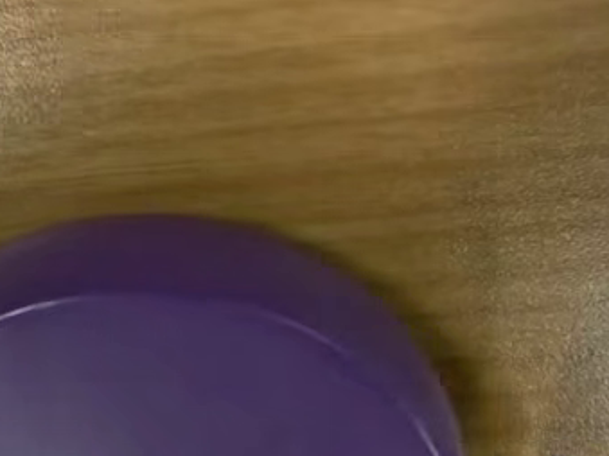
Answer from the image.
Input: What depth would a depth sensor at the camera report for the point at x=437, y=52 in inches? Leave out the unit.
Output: 3.3
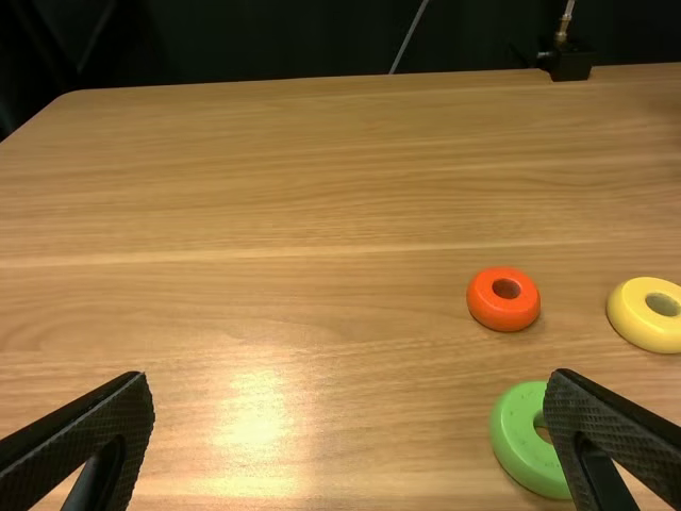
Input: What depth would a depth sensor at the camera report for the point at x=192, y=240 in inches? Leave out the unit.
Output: 13.0
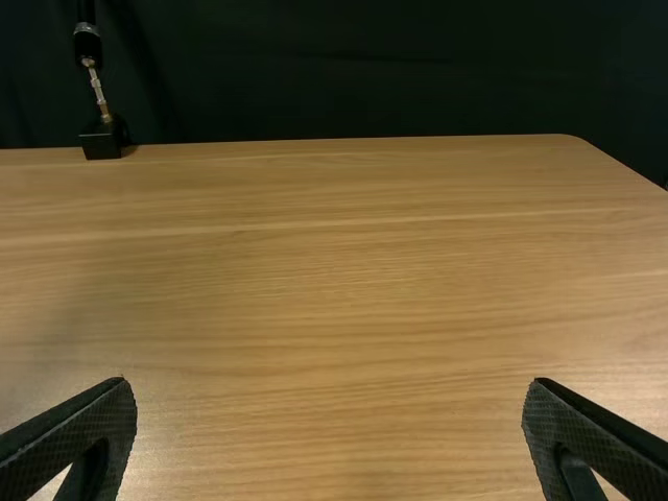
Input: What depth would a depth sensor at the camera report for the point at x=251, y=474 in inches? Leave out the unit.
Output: 8.6
